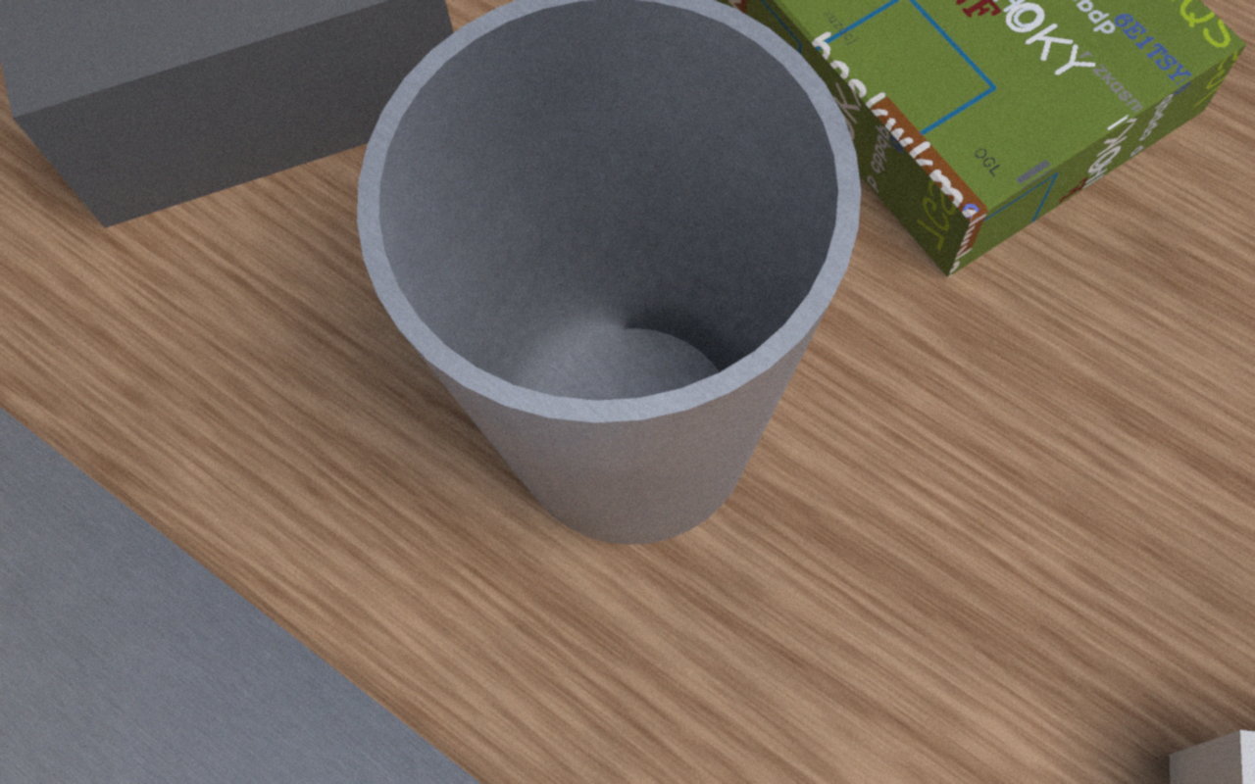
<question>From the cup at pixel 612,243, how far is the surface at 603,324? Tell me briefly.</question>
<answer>It's about 2.8 centimetres.</answer>
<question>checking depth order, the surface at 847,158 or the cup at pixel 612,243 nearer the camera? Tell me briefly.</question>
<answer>It looks like the surface at 847,158 is nearer.</answer>
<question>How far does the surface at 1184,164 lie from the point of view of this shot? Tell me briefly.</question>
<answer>Its depth is about 28.6 centimetres.</answer>
